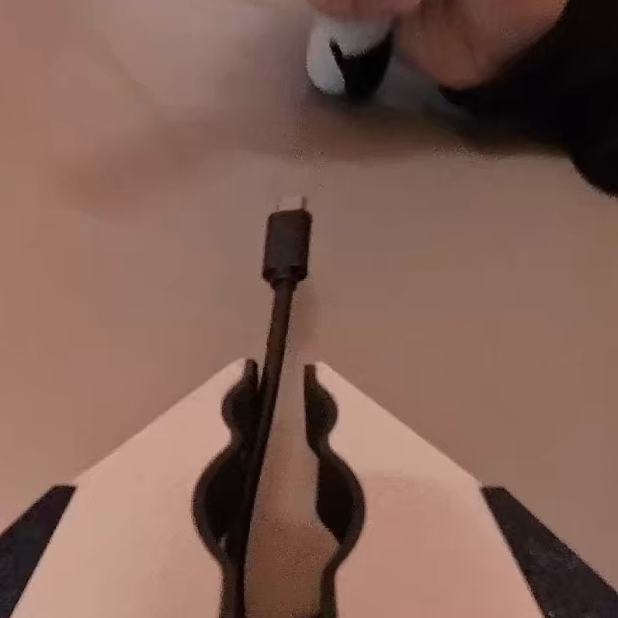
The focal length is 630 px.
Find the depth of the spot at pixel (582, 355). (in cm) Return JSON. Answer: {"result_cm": 25.5}
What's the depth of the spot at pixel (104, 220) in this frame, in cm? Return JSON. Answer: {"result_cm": 21.6}
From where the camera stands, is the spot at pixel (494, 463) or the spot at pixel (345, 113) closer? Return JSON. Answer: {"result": "spot at pixel (494, 463)"}
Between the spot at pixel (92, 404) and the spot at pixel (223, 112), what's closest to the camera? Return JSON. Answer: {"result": "spot at pixel (92, 404)"}
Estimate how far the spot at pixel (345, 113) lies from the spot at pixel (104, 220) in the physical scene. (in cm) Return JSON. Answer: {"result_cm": 11.1}
